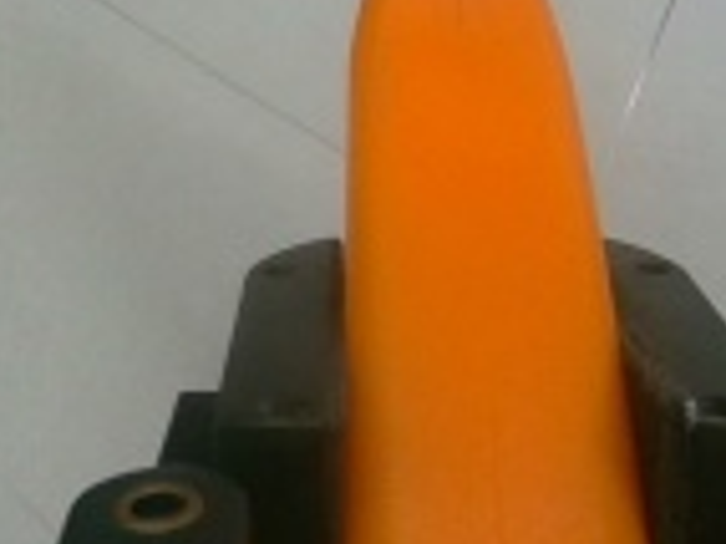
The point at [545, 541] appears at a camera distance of 0.079 meters.
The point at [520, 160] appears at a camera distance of 0.101 meters.
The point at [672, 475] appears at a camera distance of 0.079 meters.
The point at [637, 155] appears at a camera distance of 0.217 meters.
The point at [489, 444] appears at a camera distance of 0.084 meters.
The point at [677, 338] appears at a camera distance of 0.088 meters.
